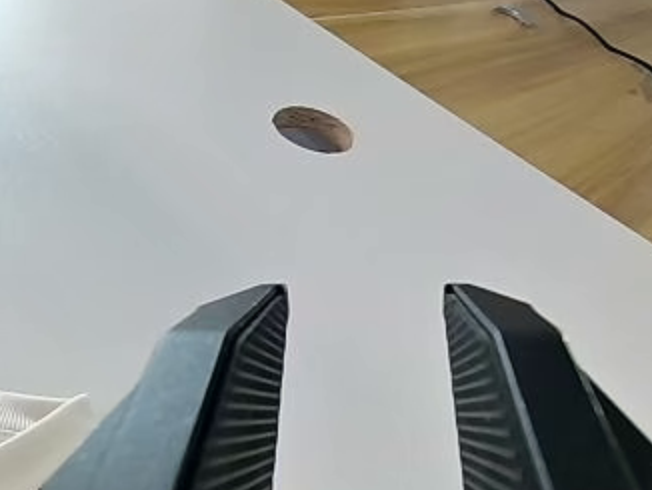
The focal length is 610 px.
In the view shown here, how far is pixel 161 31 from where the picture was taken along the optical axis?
0.400 metres

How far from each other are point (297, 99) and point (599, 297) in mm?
211

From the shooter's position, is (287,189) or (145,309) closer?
(145,309)

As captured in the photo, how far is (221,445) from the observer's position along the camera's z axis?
0.067 meters

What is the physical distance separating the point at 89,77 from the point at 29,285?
15.4 cm

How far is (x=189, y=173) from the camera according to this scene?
29.7 centimetres

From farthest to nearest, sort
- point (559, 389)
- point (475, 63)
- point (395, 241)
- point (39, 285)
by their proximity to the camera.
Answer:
point (475, 63) > point (395, 241) > point (39, 285) > point (559, 389)

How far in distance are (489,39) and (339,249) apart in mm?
388

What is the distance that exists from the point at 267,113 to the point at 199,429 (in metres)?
0.309

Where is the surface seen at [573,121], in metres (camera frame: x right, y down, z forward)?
(0.203, -0.102, 0.486)

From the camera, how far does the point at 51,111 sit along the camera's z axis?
307 mm

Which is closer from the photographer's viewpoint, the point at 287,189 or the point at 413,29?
the point at 287,189

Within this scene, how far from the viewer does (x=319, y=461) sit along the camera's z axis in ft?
0.646

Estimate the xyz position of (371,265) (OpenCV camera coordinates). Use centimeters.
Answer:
(2.1, 0.9, 28.0)

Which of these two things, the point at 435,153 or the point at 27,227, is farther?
the point at 435,153

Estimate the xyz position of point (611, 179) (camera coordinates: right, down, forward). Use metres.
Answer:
(0.206, -0.048, 0.424)

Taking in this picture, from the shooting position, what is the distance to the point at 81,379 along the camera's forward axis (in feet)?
0.660

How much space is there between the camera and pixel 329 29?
1.607 feet

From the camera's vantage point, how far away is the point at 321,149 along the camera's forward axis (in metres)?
0.344

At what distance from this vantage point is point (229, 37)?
0.420 meters

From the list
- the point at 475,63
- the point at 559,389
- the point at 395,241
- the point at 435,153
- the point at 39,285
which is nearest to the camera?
the point at 559,389

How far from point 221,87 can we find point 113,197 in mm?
123

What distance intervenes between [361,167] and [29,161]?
16.1 centimetres
